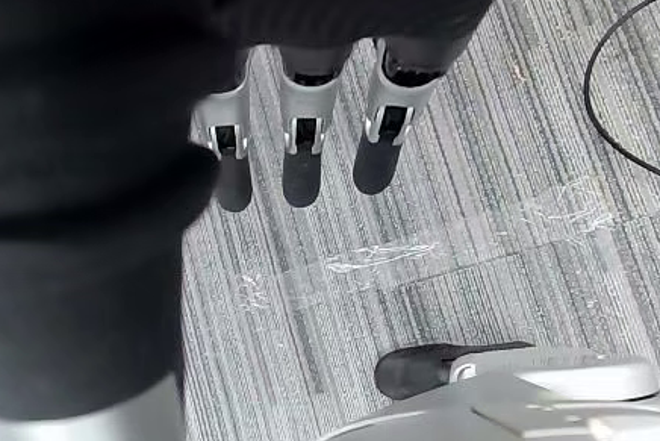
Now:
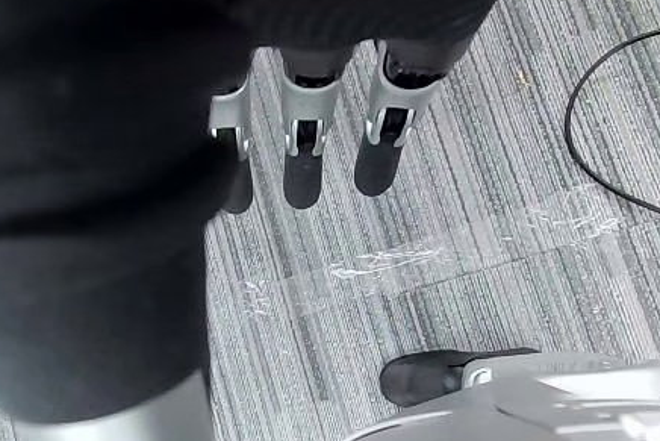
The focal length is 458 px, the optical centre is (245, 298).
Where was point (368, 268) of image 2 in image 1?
[364, 263]
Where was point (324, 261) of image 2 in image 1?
[320, 255]
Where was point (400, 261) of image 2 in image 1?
[395, 255]
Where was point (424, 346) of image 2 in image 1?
[418, 340]
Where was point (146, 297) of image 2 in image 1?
on the gripper
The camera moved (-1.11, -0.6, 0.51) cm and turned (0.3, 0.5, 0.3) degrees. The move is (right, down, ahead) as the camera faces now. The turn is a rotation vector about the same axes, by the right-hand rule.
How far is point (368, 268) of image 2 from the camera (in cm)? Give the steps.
In image 1: (364, 263)
Lens distortion: small
Corrected for the turn = (364, 263) rotated by (-0.3, -0.5, -0.3) degrees = (360, 265)
Shift in x = 360 - 368 = -8 px, too small to triangulate
Estimated depth ≈ 60.6 cm
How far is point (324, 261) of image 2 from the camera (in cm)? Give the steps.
In image 1: (320, 255)
Lens distortion: small
Corrected for the turn = (320, 255) rotated by (-0.3, -0.5, -0.3) degrees = (316, 257)
Shift in x = 316 - 324 = -8 px, too small to triangulate
Estimated depth ≈ 62.8 cm
